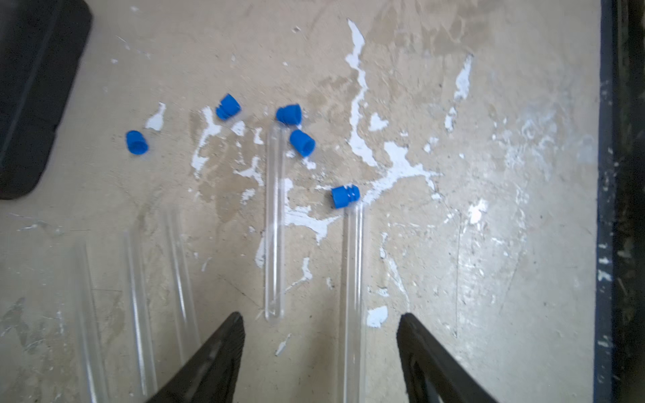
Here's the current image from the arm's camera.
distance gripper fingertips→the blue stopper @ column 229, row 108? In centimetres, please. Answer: 19.4 centimetres from the fingertips.
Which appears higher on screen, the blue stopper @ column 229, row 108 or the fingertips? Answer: The blue stopper @ column 229, row 108 is higher in the image.
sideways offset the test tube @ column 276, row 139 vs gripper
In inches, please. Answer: 1.6 inches to the left, more or less.
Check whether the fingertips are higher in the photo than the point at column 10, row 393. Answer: Yes.
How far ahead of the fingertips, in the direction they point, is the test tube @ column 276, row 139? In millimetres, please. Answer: About 145 millimetres, forward only.
